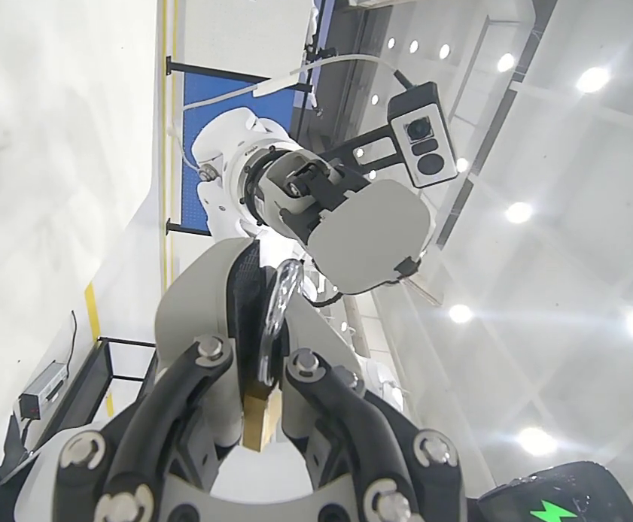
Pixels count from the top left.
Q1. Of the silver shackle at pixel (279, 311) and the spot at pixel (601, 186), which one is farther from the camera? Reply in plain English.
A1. When the spot at pixel (601, 186) and the silver shackle at pixel (279, 311) are compared by camera distance, the farther is the spot at pixel (601, 186).

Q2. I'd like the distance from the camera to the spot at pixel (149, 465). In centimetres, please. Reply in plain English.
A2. The spot at pixel (149, 465) appears at a camera distance of 6.1 centimeters.

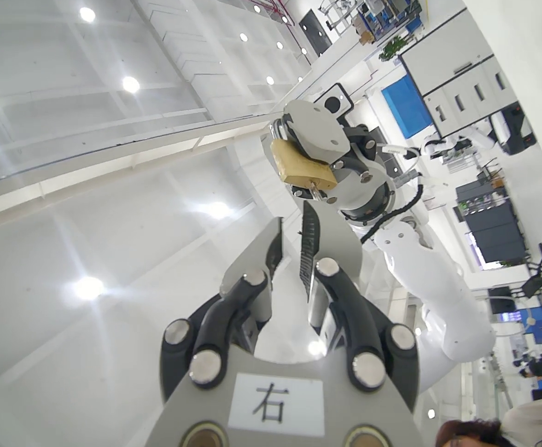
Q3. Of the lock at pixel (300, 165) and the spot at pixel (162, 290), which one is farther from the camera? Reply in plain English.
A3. When the spot at pixel (162, 290) and the lock at pixel (300, 165) are compared by camera distance, the farther is the spot at pixel (162, 290).

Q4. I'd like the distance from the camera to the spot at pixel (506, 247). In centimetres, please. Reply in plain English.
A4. The spot at pixel (506, 247) appears at a camera distance of 338.2 centimeters.

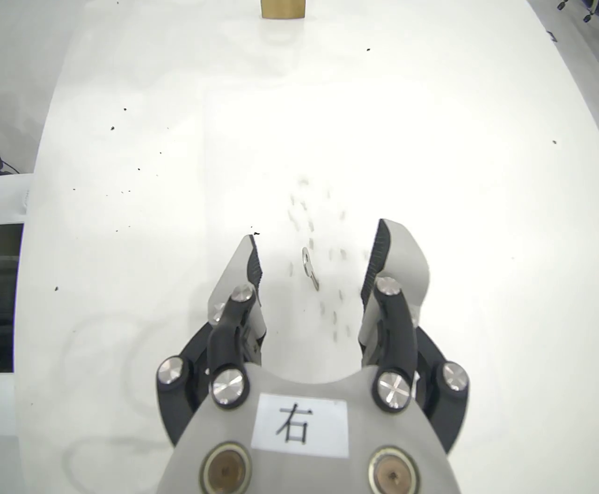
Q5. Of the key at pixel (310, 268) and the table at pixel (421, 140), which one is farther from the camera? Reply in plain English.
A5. When the table at pixel (421, 140) and the key at pixel (310, 268) are compared by camera distance, the farther is the table.

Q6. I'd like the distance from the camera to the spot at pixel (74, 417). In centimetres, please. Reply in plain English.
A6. The spot at pixel (74, 417) appears at a camera distance of 13.3 centimeters.

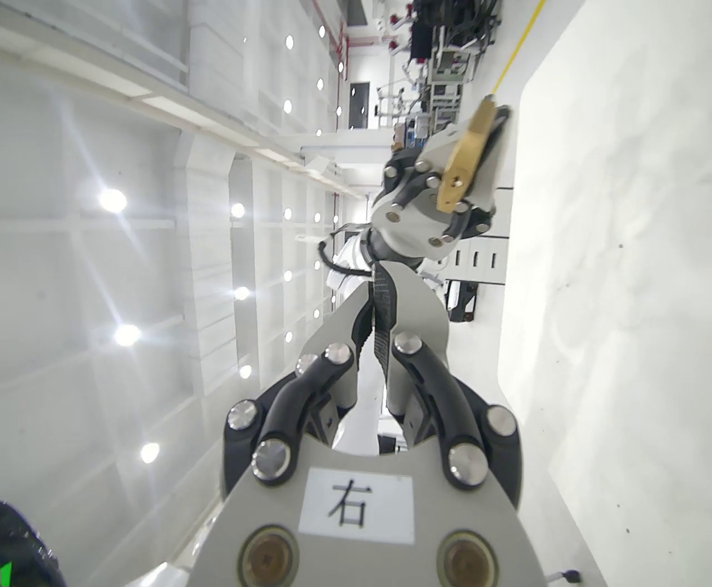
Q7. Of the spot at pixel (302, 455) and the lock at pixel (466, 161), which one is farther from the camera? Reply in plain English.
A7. When the lock at pixel (466, 161) and the spot at pixel (302, 455) are compared by camera distance, the farther is the lock at pixel (466, 161).

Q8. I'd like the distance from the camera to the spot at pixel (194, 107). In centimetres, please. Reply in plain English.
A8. The spot at pixel (194, 107) appears at a camera distance of 273.2 centimeters.

